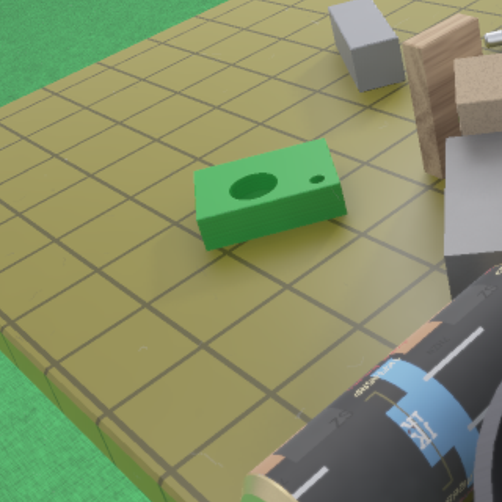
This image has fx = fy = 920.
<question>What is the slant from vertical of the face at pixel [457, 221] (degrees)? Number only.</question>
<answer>90</answer>
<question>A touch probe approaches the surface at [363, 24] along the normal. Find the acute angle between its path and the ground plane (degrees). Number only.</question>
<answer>90</answer>
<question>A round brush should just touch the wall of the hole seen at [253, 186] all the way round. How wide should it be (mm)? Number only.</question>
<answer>28</answer>
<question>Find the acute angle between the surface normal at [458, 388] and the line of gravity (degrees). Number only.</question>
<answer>34</answer>
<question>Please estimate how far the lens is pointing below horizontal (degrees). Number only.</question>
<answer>33</answer>
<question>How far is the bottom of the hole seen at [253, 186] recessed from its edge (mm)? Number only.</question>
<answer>11</answer>
